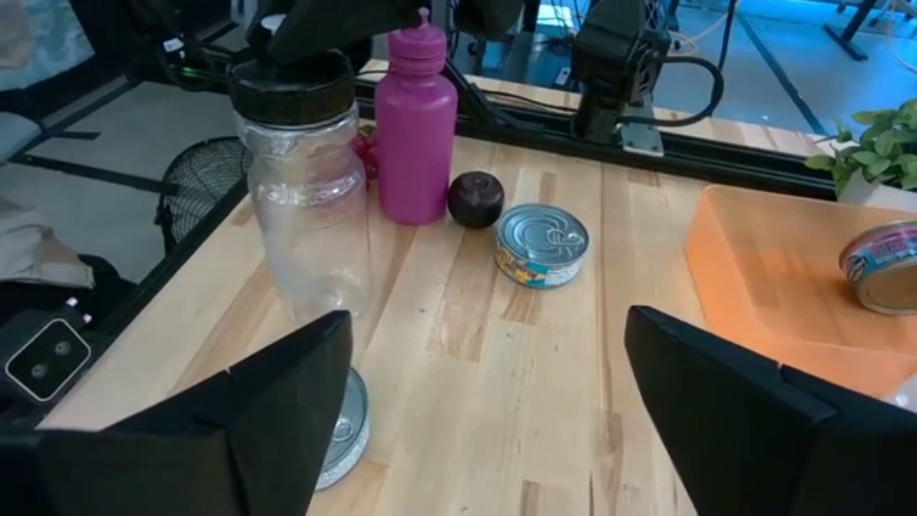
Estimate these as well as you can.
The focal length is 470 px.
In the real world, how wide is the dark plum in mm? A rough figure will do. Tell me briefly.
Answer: About 53 mm across.
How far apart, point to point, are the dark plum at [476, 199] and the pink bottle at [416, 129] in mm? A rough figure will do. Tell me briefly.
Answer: They're about 90 mm apart.
